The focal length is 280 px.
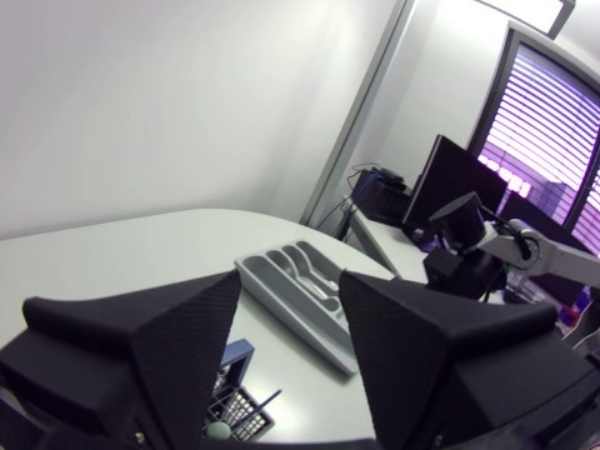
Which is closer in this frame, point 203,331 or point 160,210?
point 203,331

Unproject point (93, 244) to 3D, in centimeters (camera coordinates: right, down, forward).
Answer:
(-46.8, 5.3, 52.0)

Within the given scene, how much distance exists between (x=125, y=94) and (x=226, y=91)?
30.6 centimetres

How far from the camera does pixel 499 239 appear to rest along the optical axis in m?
0.274

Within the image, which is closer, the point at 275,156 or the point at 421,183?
the point at 275,156

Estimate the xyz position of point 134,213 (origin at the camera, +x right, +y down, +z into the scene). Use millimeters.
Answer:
(-457, -26, 689)

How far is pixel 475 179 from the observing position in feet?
4.091

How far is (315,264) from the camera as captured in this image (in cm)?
82.7

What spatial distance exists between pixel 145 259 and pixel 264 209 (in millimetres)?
699

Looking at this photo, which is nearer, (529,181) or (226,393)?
(226,393)

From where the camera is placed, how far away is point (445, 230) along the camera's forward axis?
0.298 meters

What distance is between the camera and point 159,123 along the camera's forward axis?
60.4cm

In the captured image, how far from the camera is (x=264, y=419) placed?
10.64 inches

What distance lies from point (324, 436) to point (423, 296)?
0.453 metres

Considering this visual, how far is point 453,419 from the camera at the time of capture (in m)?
0.038

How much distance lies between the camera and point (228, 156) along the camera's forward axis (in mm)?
872

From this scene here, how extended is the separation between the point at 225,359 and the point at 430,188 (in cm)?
122.1
